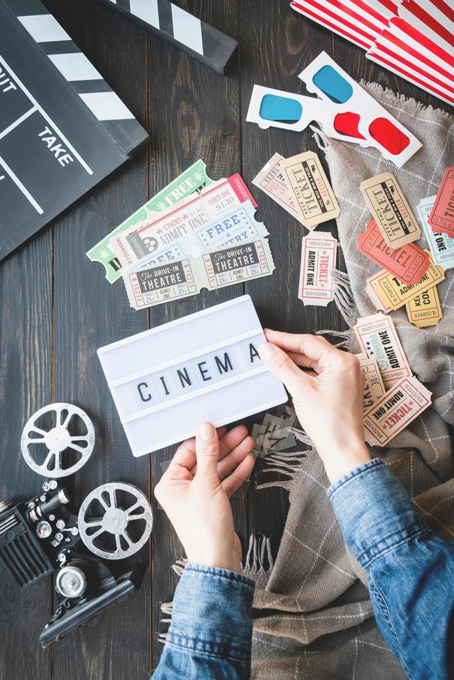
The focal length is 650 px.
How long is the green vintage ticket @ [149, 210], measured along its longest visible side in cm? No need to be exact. 13 centimeters
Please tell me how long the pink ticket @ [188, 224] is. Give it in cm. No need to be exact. 13 centimeters
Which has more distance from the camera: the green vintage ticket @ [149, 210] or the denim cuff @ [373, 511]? the green vintage ticket
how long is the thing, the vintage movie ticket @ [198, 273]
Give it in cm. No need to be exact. 13 centimeters
